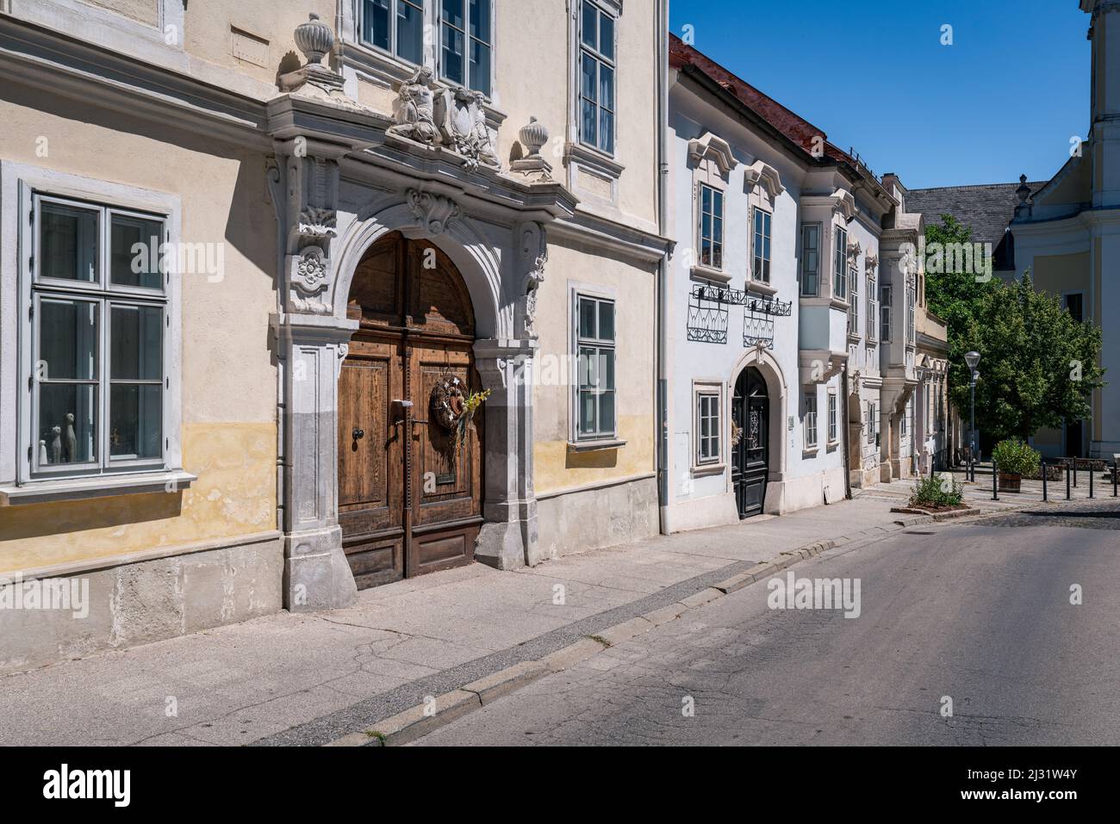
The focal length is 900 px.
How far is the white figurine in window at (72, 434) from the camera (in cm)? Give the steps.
Edges: (69, 412), (72, 462)
Physical size ≈ 35.5 cm
Apparent size = √((72 - 69)² + (462 - 412)²) = 50 px
Distance from the camera = focal length × physical size / apparent size = 900 × 35.5 / 50 = 639.0 cm
